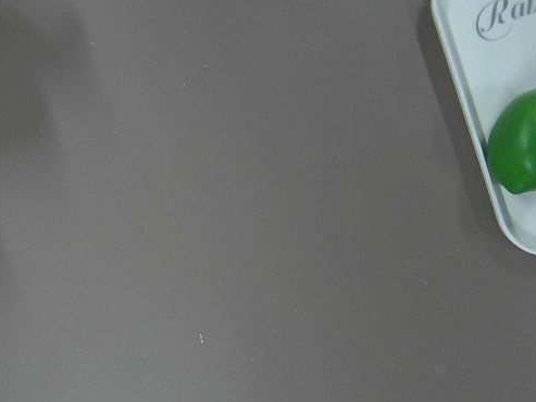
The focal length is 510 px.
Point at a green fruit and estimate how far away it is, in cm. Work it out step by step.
Location: (526, 146)
Edges: (526, 92), (526, 190)
Size in pixels = 190 - 92 = 98 px
Actual size ≈ 6.5 cm
Depth = focal length · actual size / size in pixels = 510 · 6.5 / 98 = 33.8 cm
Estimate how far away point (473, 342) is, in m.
0.370
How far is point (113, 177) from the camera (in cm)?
39.4
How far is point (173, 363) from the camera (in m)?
0.394
